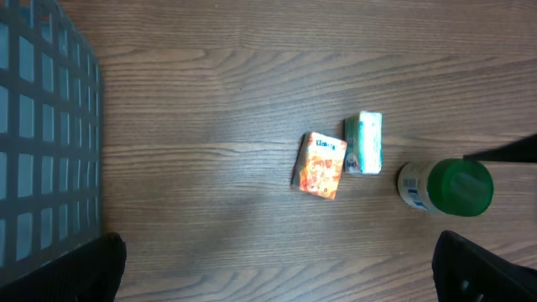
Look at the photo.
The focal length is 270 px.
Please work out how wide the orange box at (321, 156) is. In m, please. 0.055 m
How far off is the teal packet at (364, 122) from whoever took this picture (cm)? 32.4 cm
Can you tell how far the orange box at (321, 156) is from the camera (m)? 0.336 m
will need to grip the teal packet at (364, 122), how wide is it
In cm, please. 4.1 cm
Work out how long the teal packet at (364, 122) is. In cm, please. 7.4 cm
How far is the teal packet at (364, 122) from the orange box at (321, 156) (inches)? 2.5 in
